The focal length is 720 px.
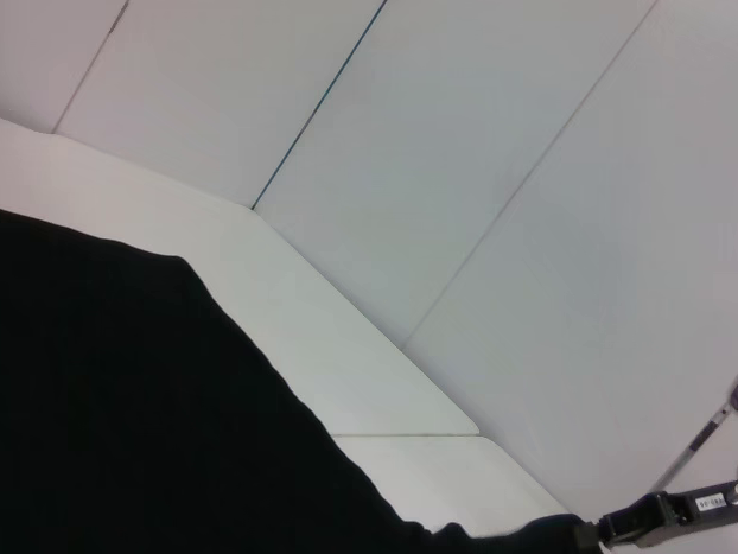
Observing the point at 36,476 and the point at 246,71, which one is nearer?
the point at 36,476

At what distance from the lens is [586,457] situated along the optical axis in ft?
3.080

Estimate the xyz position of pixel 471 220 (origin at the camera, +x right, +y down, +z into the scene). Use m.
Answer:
(0.151, -0.084, 1.069)

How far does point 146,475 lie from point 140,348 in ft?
0.512

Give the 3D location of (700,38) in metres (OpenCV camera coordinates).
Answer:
(0.422, -0.304, 0.937)

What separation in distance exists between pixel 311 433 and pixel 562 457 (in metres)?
0.444

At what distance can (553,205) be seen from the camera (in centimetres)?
100.8

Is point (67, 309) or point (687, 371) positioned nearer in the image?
point (67, 309)

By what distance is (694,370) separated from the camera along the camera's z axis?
34.97 inches

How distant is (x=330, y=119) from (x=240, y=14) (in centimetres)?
24.2

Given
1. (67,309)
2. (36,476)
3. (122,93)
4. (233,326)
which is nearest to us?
(36,476)

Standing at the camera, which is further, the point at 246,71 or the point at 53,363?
the point at 246,71

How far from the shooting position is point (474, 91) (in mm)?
1092

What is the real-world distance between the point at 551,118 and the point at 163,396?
0.705 metres

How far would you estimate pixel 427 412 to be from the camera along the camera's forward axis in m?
0.923

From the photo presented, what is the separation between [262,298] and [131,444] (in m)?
0.430

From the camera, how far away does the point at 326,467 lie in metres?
0.610

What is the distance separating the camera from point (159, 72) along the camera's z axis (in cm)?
99.7

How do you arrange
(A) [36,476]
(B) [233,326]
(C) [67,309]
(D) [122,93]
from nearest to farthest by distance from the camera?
(A) [36,476] < (C) [67,309] < (B) [233,326] < (D) [122,93]

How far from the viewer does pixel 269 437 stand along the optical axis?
23.46 inches

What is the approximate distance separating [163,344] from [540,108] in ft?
2.171

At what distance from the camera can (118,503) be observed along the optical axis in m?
0.419

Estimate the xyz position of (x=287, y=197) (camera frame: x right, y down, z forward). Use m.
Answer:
(-0.140, -0.137, 1.245)
